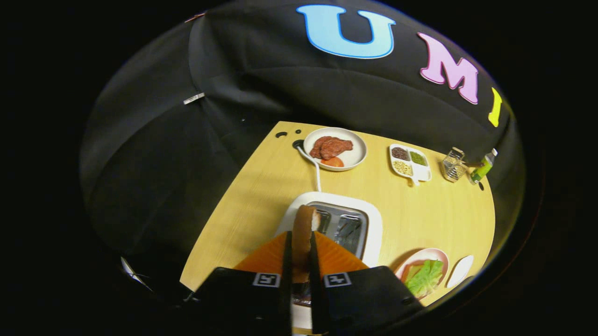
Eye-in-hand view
1. Is the toaster at (369, 223) less than 100 millimetres away from where the picture was taken? Yes or no?
no
2. Tell me how far it is between the spot at pixel (314, 164) and the toaster at (369, 223). A rough figure will do.
290 millimetres
3. Is it more than 220 millimetres from the camera to the spot at pixel (314, 164)? Yes or no?
yes
4. distance from camera to the spot at pixel (251, 147)? A rough figure will do.
828 millimetres
5. If I'm looking through this camera, how far away is the spot at pixel (257, 150)? A rough figure will do.
517 millimetres
